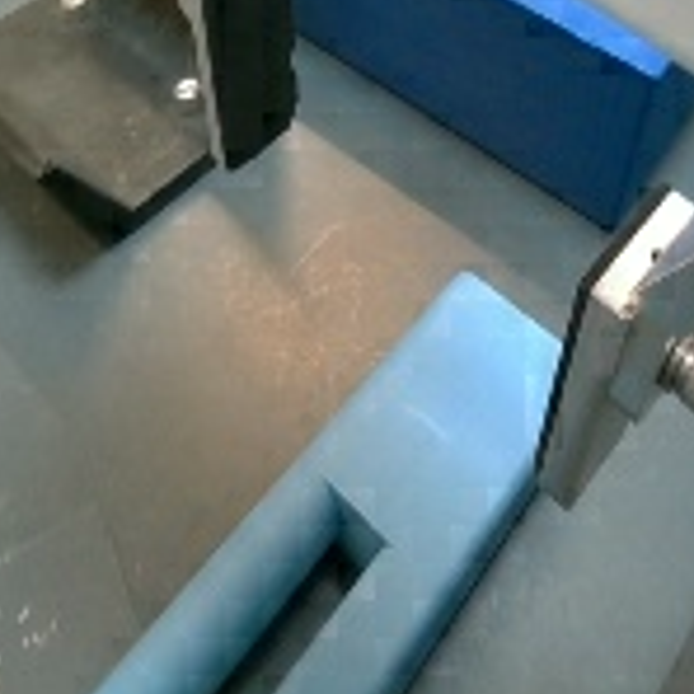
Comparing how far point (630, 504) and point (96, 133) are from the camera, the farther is point (96, 133).
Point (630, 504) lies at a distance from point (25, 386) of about 0.19 m.
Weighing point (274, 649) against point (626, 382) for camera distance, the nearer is point (626, 382).
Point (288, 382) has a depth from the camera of 0.23 m.
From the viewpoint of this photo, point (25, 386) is 0.23 m away.
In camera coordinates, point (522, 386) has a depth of 0.21 m.
